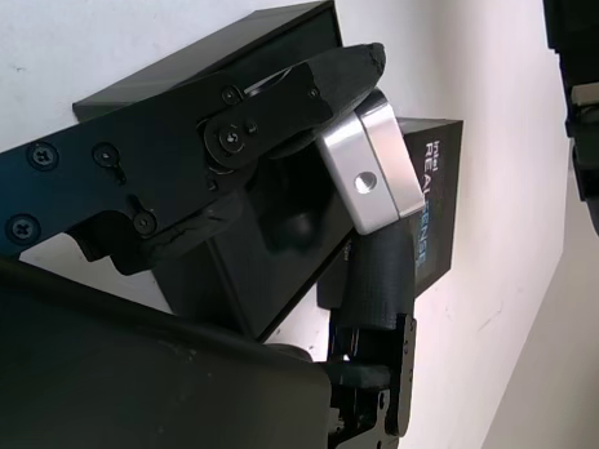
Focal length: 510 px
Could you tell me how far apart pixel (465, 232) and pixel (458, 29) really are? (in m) 0.176
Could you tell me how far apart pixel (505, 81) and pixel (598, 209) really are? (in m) 0.233
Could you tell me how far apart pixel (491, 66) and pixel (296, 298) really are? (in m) 0.361
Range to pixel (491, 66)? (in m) 0.454
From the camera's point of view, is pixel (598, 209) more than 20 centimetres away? yep
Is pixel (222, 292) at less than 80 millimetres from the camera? nope
